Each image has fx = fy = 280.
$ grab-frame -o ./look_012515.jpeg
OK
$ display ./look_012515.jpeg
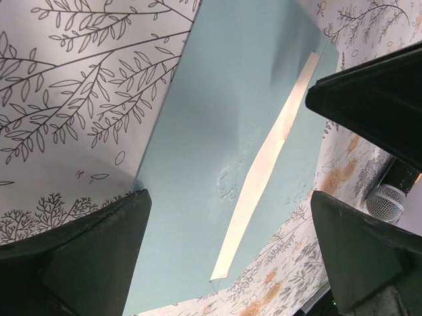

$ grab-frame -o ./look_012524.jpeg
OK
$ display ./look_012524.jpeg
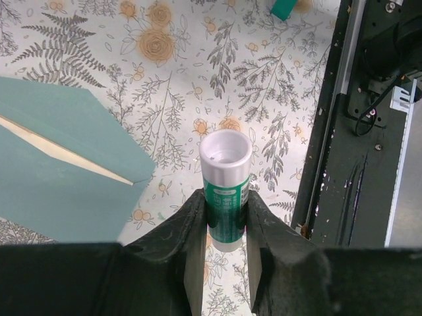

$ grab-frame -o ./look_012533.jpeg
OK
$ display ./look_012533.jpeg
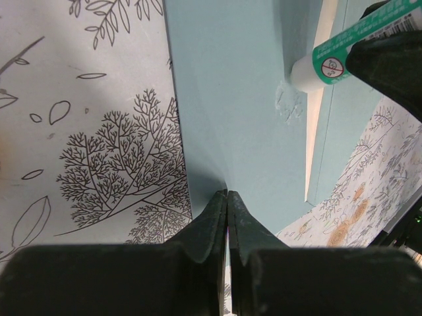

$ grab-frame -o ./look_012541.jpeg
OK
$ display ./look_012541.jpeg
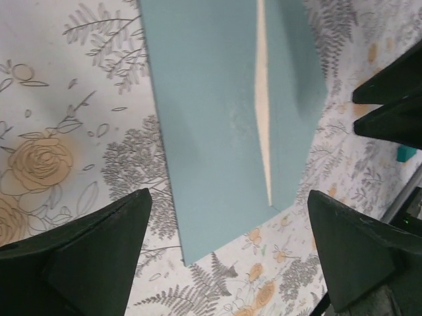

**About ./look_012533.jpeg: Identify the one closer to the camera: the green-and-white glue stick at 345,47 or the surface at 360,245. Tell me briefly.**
The green-and-white glue stick at 345,47 is nearer the lens.

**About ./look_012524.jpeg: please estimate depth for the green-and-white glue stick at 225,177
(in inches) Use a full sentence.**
The camera is 4.1 inches from the green-and-white glue stick at 225,177.

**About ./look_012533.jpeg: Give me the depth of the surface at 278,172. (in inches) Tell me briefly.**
It's 6.9 inches away.

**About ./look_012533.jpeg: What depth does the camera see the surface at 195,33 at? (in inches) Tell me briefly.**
The surface at 195,33 sits about 4.2 inches away.

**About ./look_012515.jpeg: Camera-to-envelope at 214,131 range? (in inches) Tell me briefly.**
The camera is 6.6 inches from the envelope at 214,131.

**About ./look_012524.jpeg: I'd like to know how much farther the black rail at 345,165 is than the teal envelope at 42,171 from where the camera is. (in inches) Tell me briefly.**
Approximately 2.5 inches.

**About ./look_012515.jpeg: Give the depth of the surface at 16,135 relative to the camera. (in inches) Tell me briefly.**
4.3 inches.

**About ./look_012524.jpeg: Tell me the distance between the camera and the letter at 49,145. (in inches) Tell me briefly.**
The depth is 13.2 inches.

